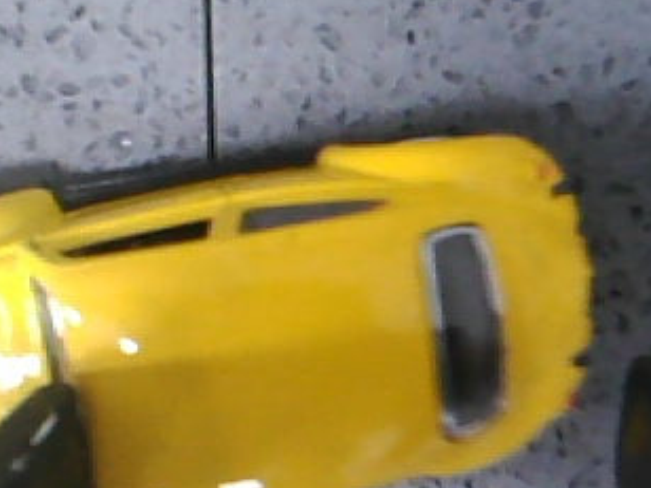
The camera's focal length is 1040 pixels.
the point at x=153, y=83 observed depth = 0.15 metres
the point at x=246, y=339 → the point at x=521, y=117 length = 0.06 metres
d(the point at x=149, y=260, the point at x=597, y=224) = 0.07 metres
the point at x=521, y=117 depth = 0.15 metres
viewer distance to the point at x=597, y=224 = 0.16 metres
